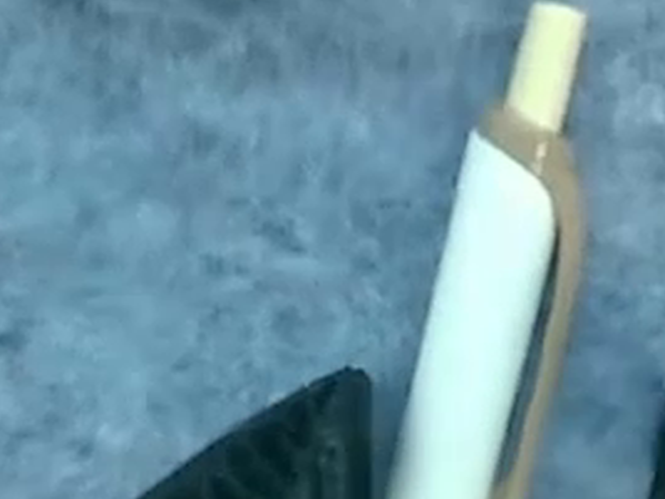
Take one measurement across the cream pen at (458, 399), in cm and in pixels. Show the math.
Physical span ≈ 1.5 cm
Edge pixels: (411, 389), (542, 419)
Span in the image = √((542 − 411)² + (419 − 389)²) = 134 px
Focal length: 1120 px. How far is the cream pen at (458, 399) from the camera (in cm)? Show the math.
Depth = focal length × physical span / span in the image = 1120 × 1.5 / 134 = 12.5 cm
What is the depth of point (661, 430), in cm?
12.4
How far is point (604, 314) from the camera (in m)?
0.121
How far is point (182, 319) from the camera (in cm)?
12.5
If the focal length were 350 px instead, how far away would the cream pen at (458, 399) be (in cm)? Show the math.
Depth = focal length × physical span / span in the image = 350 × 1.5 / 134 = 3.9 cm
